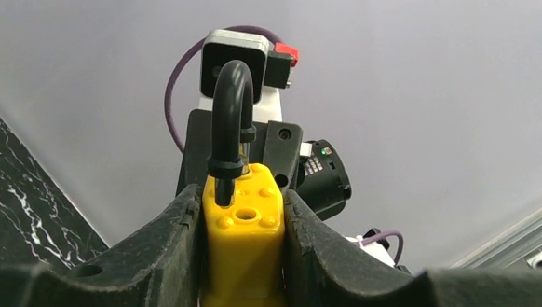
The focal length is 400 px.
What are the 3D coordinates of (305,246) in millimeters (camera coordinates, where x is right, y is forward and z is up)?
(8, 92, -21)

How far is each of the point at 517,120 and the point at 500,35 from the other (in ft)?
0.505

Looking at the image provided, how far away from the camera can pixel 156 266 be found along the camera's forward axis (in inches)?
2.96

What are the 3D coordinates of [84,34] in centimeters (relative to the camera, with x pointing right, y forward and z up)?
(-36.3, 75.6, 22.9)

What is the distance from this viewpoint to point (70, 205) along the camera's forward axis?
0.761m

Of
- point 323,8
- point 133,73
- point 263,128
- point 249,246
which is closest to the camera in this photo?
point 249,246

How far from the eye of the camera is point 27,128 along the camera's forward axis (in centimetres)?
77.9

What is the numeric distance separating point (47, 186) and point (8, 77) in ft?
0.793

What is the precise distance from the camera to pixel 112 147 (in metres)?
0.794

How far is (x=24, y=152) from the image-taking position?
740 millimetres

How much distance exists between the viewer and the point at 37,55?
76.7cm

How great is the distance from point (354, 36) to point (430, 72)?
149 millimetres

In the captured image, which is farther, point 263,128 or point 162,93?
point 162,93

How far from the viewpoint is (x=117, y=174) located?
80.3 cm

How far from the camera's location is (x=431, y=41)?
2.343ft

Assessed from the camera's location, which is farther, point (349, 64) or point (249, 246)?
point (349, 64)

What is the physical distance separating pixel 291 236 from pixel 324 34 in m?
0.661

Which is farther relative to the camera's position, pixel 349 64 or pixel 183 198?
pixel 349 64

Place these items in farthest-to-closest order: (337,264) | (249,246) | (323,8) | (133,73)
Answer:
(133,73) → (323,8) → (249,246) → (337,264)

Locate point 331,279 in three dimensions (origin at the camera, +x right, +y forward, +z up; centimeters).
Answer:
(1.0, 6.9, -2.1)

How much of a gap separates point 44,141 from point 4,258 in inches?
11.90

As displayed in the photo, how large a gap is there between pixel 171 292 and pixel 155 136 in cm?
73.5

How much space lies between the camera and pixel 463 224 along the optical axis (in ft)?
2.565
